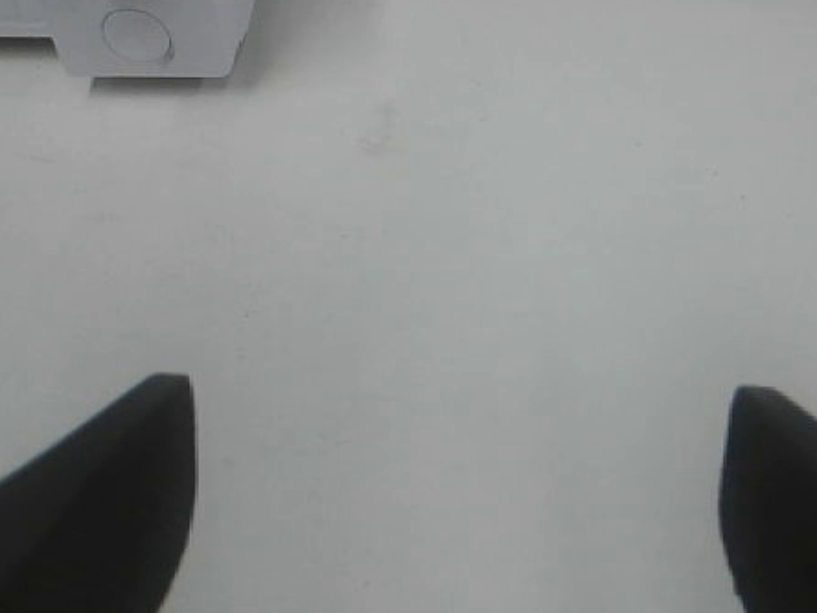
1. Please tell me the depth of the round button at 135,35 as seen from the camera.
0.50 metres
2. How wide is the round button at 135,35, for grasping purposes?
0.04 metres
